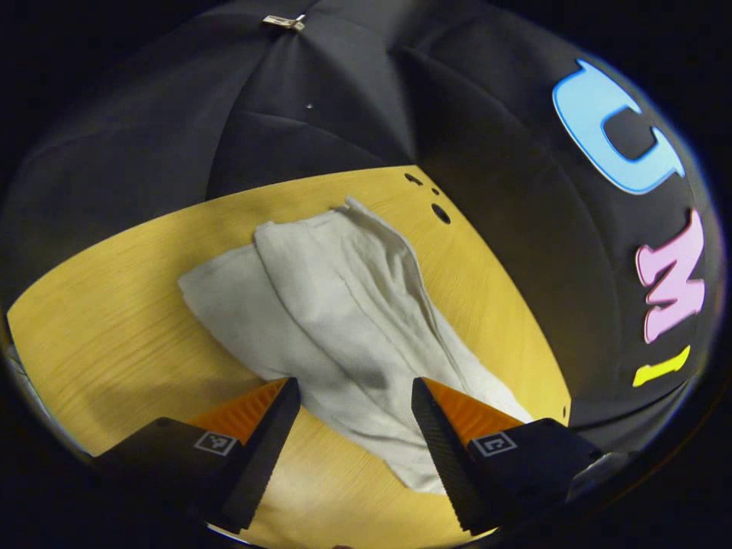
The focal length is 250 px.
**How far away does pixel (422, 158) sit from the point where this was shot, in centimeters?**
~56.9 centimeters

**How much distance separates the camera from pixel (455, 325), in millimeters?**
~289 millimeters

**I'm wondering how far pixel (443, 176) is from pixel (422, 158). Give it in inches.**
~3.1 inches

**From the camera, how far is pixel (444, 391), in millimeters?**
~118 millimeters

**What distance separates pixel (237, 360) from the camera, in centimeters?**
~13.3 centimeters

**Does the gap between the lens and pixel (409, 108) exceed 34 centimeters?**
yes

